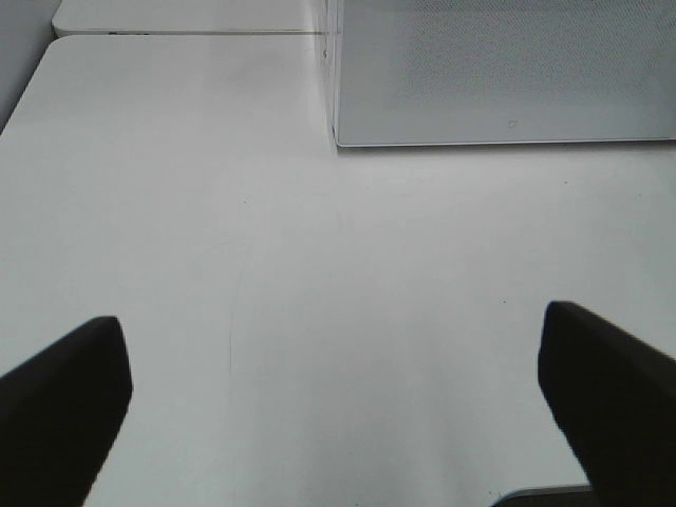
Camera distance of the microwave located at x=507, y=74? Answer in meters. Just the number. 0.483
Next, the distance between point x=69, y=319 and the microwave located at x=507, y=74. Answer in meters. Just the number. 0.430
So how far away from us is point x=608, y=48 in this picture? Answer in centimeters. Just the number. 47.1
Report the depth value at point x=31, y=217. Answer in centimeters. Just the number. 47.8
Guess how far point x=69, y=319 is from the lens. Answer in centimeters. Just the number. 41.0
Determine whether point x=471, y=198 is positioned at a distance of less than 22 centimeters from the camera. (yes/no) no
